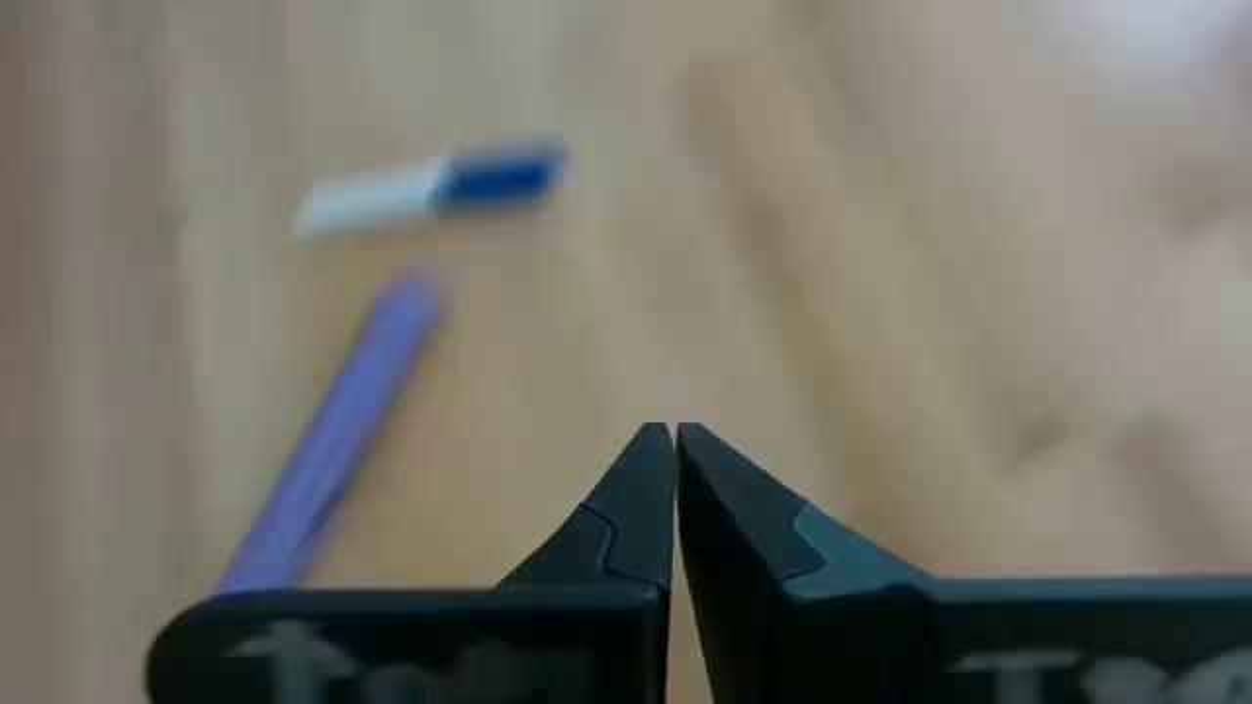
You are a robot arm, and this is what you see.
How much length does the white-capped marker at (493,176) have?
Somewhere around 93 mm.
how far away is the white-capped marker at (493,176) from the camera in this shot
About 215 mm.
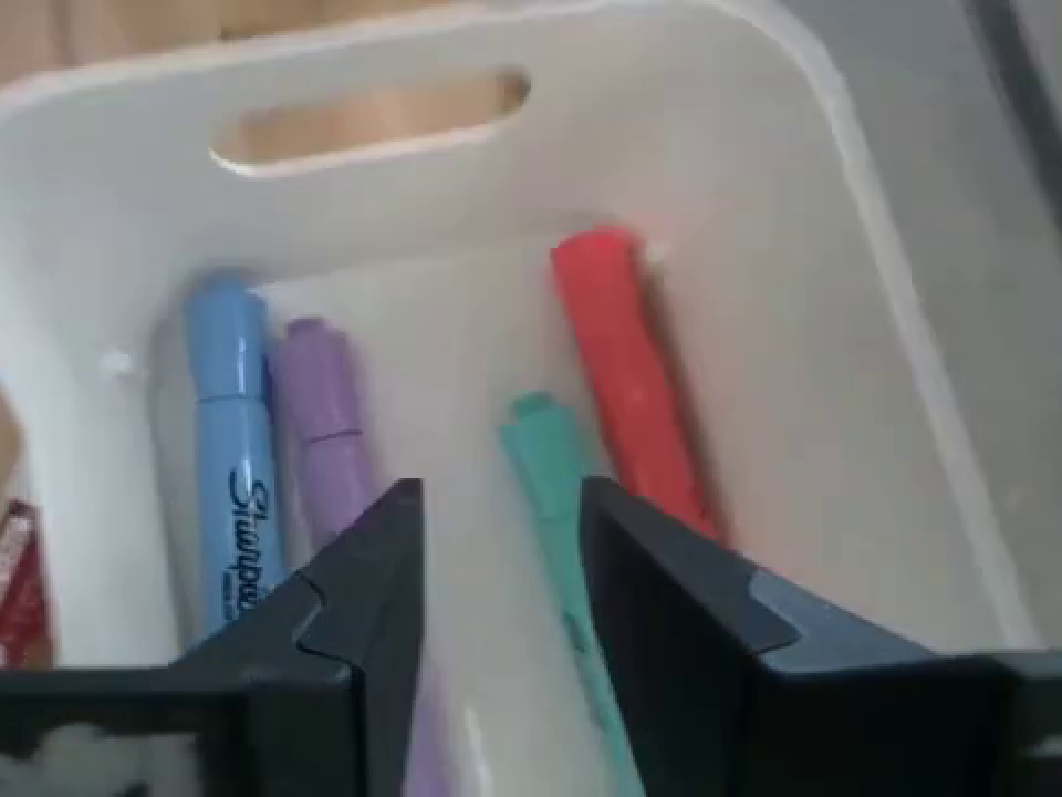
how far away is the white bin at (684,136) from the camera in this shot
About 139 mm.
